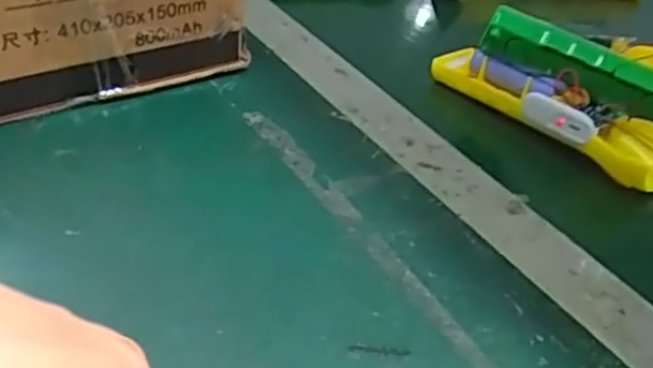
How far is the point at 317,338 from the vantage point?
0.294 meters

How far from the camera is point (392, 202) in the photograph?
374 mm

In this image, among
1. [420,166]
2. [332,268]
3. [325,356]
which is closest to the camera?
[325,356]

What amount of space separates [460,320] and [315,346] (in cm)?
6.7

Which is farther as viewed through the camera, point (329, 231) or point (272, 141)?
point (272, 141)

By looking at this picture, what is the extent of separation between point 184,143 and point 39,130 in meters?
0.083

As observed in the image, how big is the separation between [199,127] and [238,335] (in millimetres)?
166

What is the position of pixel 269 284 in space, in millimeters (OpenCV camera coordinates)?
(-26, 46, 320)

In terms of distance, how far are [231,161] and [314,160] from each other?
48mm

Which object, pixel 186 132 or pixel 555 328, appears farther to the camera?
pixel 186 132

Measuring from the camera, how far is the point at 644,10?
0.861 meters

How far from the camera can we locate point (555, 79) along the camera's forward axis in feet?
1.461

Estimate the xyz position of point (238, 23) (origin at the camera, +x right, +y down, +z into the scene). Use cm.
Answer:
(-5.6, -10.2, 44.5)

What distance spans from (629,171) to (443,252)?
13.6 centimetres

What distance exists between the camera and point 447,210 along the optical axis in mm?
375

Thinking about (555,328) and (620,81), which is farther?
(620,81)

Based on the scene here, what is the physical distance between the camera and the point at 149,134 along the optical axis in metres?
0.414

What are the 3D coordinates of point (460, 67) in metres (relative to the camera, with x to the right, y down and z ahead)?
(0.093, -0.081, 0.496)

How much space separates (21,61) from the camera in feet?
1.239

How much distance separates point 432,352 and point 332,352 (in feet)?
0.140

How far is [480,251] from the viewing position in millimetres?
350

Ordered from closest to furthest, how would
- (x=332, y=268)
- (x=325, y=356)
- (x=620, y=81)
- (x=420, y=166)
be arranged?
(x=325, y=356) → (x=332, y=268) → (x=420, y=166) → (x=620, y=81)

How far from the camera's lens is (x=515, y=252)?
353 mm
